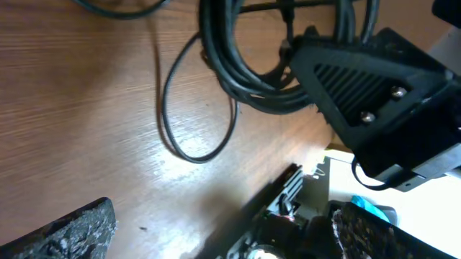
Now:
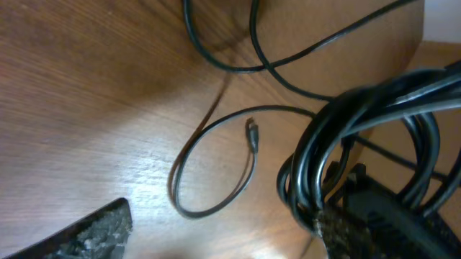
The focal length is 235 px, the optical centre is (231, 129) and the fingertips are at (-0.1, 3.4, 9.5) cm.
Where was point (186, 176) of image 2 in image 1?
[178, 132]
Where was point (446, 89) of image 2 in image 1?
out of view
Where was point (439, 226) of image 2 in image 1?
[381, 43]
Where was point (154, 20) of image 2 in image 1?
[35, 14]
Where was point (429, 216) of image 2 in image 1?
[368, 40]
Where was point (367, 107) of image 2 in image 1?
out of view
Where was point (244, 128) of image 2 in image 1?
[202, 61]
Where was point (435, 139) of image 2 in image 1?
out of view
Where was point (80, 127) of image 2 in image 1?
[52, 146]
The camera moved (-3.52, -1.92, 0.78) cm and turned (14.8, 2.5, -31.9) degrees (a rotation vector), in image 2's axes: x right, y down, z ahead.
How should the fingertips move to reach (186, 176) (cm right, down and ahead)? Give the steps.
Same point in image 1: (178, 132)
Lens distortion: small
Corrected for the turn = (178, 132) rotated by (-14.8, -2.5, 31.9) degrees = (156, 159)
Parallax in x = 156 − 186 = -30 px
Pixels from centre = 156 − 231 = -75 px
Depth = (focal length × move right − pixels from centre × move ahead) ÷ parallax = (235 × (-3.52) − (-75) × 0.78) ÷ (-30) = (-827.2 − (-58.5)) ÷ (-30) = -768.7 ÷ (-30) = 25.6 cm
Right of the camera = (x − centre x) × depth ÷ focal length = (186 − 231) × 25.6 ÷ 235 = -4.9 cm
Down from the camera = (y − centre y) × depth ÷ focal length = (176 − 129) × 25.6 ÷ 235 = 5.1 cm
Offset = (right, down, depth) − fingertips = (-4.9, 5.1, 25.6) − (-0.1, 3.4, 9.5) = (-4.8, 1.7, 16.1) cm
Between the fingers? no
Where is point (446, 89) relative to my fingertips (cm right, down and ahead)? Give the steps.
Same point in image 1: out of view, so can't triangulate
Estimated depth ≈ 8.9 cm
Right of the camera = (x − centre x) × depth ÷ focal length = (446 − 231) × 8.9 ÷ 235 = 8.1 cm
Down from the camera = (y − centre y) × depth ÷ focal length = (89 − 129) × 8.9 ÷ 235 = -1.5 cm
Offset = (right, down, depth) − fingertips = (8.1, -1.5, 8.9) − (-0.1, 3.4, 9.5) = (8.2, -4.9, -0.6) cm
Between the fingers? no
